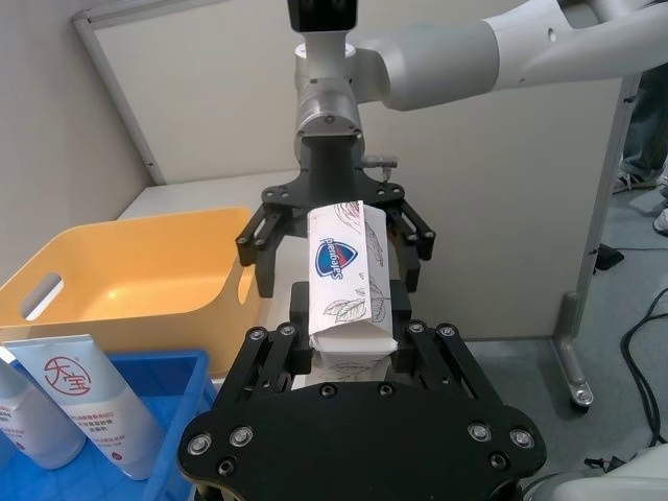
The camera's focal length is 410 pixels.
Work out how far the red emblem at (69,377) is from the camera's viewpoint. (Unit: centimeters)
~32.2 centimeters.
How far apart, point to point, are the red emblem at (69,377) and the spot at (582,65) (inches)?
~20.8 inches.
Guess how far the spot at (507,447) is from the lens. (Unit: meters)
~0.101 meters.
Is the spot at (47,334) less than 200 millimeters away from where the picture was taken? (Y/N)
N.
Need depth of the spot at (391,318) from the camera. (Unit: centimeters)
~15.4 centimeters.
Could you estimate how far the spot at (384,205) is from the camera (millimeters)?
~254 millimeters.
